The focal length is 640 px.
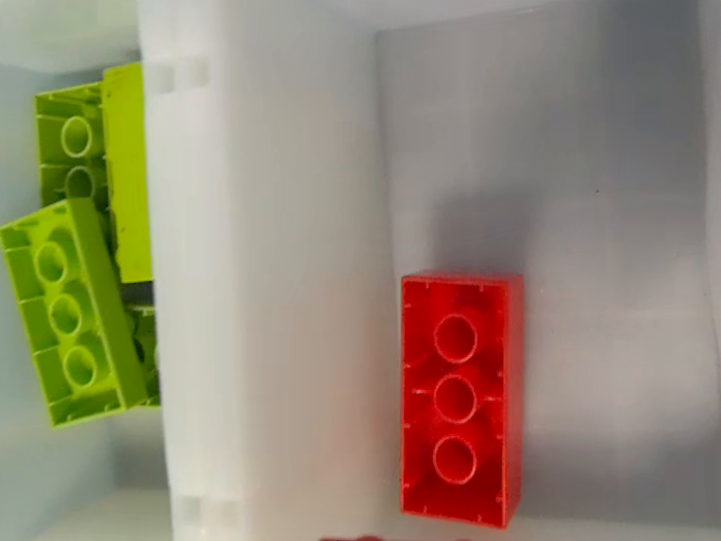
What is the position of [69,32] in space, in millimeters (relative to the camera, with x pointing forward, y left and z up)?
(198, 80, 65)

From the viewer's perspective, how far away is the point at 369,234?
0.196 meters

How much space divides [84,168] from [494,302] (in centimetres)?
14.6

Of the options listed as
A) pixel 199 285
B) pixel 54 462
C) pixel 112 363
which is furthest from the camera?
pixel 54 462

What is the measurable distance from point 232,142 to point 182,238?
0.022 meters

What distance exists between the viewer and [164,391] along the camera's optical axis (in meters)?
0.154

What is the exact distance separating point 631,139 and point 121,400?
0.565 feet

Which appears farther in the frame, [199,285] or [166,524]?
[166,524]

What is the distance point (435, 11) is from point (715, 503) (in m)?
0.156

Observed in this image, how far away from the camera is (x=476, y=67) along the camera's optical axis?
189 mm

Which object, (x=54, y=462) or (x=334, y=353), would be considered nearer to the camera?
(x=334, y=353)

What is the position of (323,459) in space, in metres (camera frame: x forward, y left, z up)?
(0.169, 0.007, -0.044)

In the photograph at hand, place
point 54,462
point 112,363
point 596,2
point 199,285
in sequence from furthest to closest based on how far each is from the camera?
point 54,462, point 112,363, point 596,2, point 199,285

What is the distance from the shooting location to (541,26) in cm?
17.9

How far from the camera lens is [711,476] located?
0.168 meters

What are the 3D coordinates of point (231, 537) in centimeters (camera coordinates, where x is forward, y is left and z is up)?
(14.7, 2.5, -5.2)

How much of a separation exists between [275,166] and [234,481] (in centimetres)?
6.5

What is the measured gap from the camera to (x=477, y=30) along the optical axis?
18.8cm

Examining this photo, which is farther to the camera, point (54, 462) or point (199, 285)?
point (54, 462)

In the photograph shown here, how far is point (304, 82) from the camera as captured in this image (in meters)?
0.167

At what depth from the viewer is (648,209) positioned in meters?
0.169

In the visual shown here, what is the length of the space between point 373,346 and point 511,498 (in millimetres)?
58

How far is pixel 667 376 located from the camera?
17.1cm
